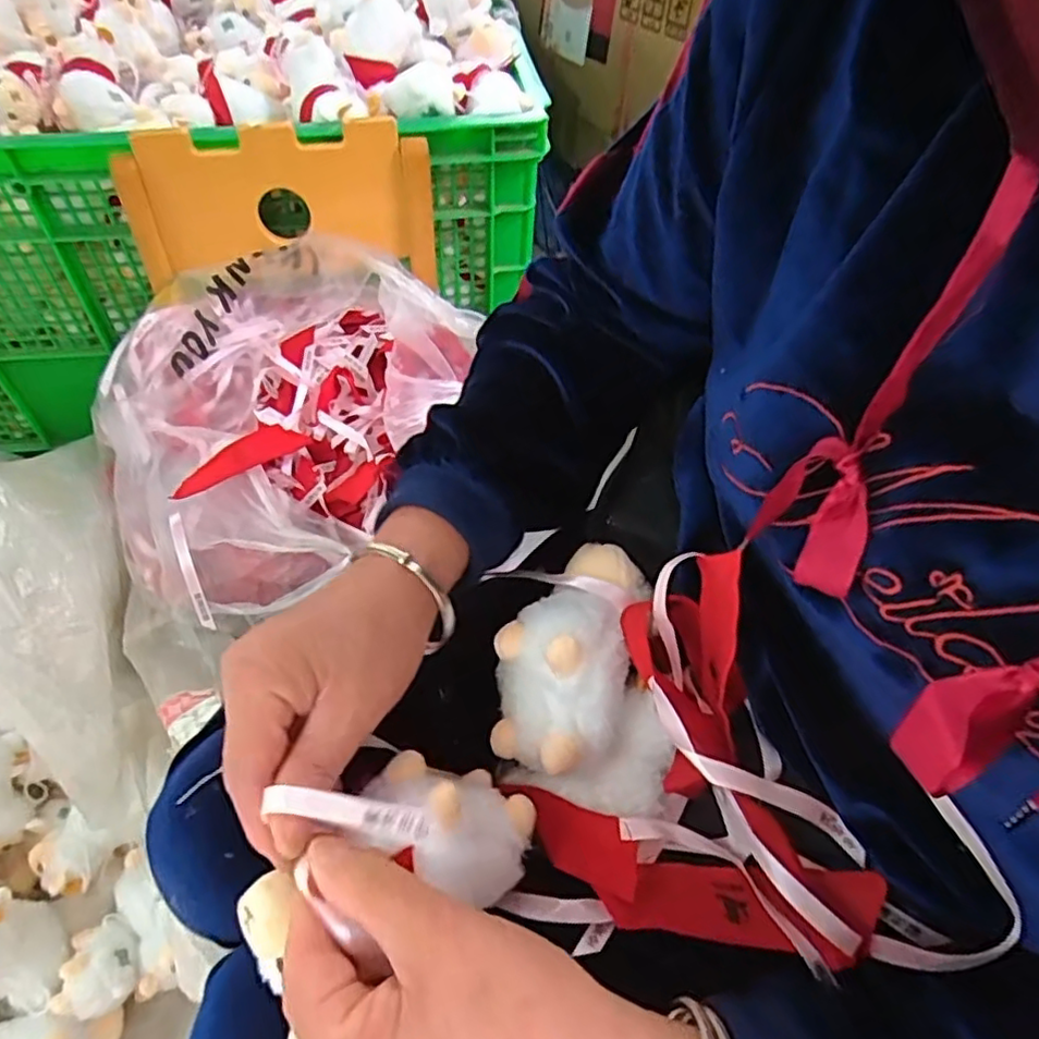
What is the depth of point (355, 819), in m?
0.246
